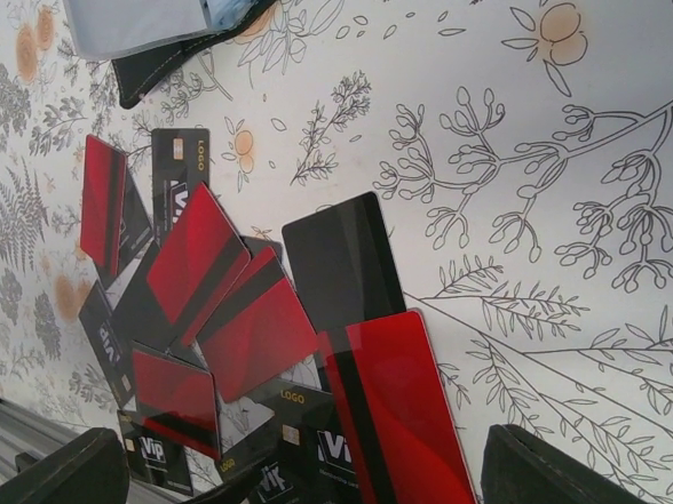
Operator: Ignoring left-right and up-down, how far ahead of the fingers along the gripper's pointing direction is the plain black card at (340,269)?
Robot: Approx. 11.6 centimetres
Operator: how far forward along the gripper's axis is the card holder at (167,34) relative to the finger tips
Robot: Approx. 17.2 centimetres
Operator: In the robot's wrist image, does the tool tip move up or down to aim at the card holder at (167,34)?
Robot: Up
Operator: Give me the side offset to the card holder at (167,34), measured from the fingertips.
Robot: 6.6 centimetres to the left
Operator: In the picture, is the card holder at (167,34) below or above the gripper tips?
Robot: Above
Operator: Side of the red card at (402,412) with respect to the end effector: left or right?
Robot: Right
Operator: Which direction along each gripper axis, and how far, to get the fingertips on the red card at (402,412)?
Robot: 3.6 centimetres to the right / 5.9 centimetres down / 8.2 centimetres forward
